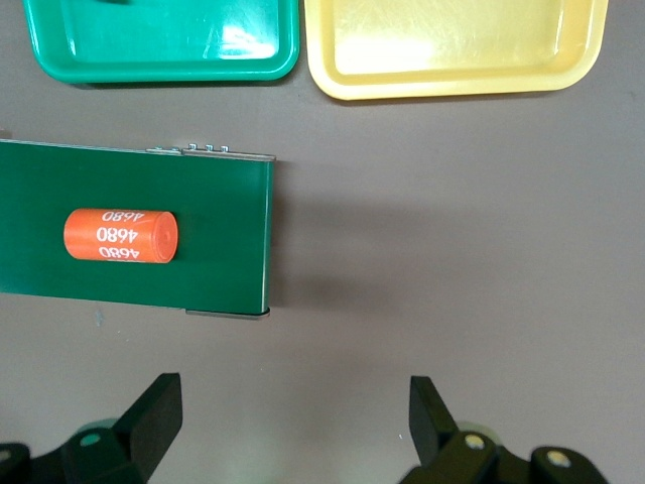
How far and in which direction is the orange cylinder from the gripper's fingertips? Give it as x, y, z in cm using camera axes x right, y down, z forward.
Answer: (-18.6, -6.8, 17.0)
